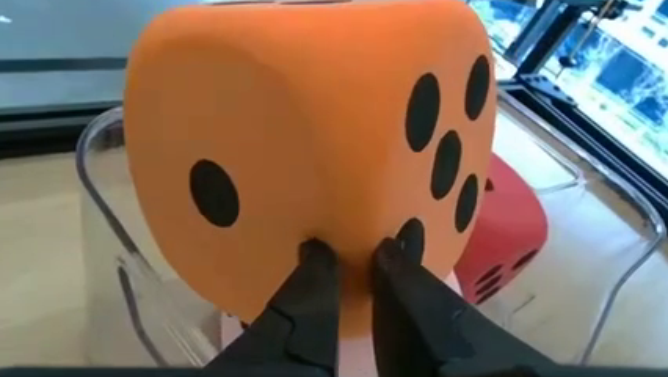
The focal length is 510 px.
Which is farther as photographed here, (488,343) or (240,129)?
(240,129)

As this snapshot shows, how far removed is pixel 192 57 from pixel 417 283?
0.064m

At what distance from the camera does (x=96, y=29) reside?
5.717ft

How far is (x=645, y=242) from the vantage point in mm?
514

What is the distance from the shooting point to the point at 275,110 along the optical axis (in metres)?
0.097

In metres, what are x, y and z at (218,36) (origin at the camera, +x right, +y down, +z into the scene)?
(-0.023, -0.030, 0.098)

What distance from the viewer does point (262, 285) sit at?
4.80 inches

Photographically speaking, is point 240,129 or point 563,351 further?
point 563,351

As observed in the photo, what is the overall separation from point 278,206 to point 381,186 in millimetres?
22

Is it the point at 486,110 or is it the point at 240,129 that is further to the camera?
the point at 486,110

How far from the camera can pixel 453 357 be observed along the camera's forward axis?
0.063m

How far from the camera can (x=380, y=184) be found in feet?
0.334

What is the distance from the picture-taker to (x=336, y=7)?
0.332 feet

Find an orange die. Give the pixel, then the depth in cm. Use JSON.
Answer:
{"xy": [312, 124], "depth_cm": 9.4}

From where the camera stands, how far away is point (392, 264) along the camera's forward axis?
9.4 cm

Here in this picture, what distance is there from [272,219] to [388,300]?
38mm

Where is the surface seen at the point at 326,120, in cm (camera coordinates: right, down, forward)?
(-0.1, -1.3, 9.4)

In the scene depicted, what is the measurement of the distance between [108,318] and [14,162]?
0.368ft
